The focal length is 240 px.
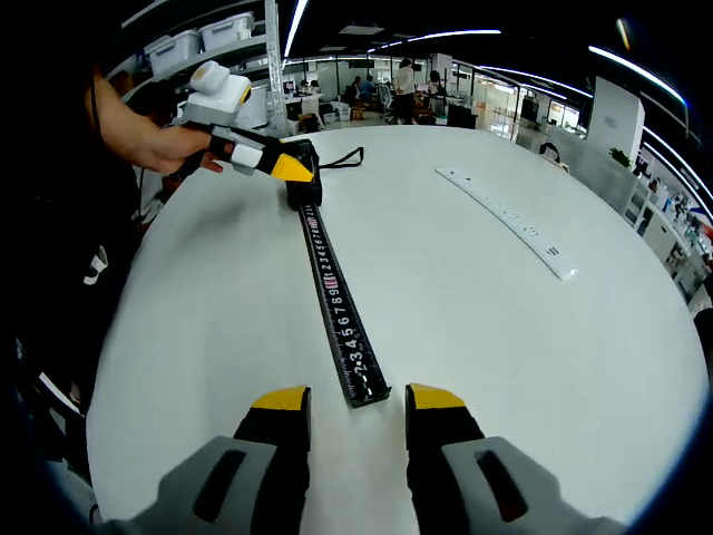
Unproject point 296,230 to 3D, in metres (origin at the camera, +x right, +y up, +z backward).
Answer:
(-0.075, 0.052, -0.263)

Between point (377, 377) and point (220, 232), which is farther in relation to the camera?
point (220, 232)

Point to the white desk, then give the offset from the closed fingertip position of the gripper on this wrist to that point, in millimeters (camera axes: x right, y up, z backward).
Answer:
[524,336], offset (132, 11, -32)

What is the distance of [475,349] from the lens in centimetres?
15.5

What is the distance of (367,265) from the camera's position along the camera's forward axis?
0.219m

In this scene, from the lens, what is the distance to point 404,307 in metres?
0.185

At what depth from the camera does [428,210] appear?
28.7cm

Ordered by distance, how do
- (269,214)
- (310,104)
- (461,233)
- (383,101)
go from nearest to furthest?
1. (461,233)
2. (269,214)
3. (310,104)
4. (383,101)

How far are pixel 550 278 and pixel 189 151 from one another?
425mm

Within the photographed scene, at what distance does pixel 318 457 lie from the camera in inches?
4.27

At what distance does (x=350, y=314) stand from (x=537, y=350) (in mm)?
158

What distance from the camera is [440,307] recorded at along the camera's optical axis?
18.4cm

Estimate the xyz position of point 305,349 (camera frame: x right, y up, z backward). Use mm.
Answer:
(-40, -54, -161)

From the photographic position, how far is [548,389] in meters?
0.122

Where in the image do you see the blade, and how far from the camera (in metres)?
(337,307), 0.175 metres

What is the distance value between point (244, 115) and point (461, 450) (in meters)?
1.512

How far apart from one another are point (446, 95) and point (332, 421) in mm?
5571

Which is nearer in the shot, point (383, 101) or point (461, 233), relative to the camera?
point (461, 233)

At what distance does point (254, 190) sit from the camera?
0.356m
